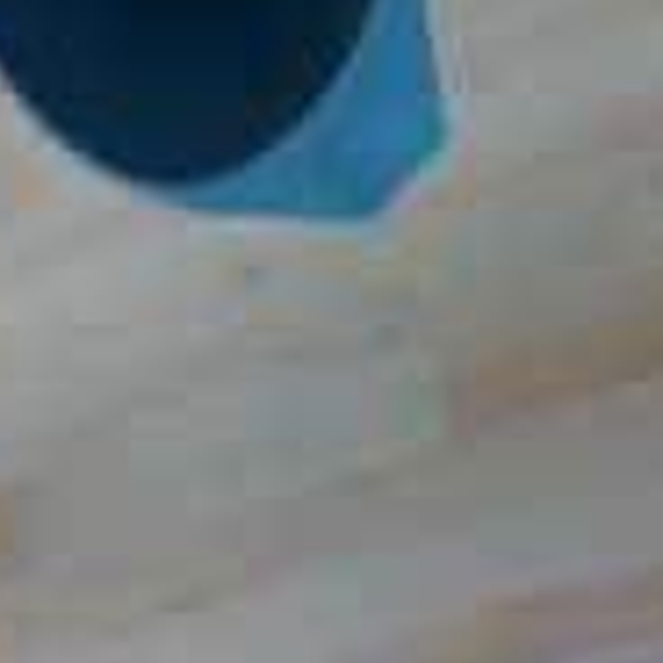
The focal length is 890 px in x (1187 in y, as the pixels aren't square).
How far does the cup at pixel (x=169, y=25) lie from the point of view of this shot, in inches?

7.9 in

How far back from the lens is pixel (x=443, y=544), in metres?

0.351 m

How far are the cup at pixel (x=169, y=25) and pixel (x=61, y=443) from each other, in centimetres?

16.2 cm

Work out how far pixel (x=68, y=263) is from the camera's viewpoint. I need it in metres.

0.292 m

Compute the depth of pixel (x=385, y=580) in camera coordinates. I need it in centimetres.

36.1 cm

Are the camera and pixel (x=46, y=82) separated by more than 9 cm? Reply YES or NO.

YES

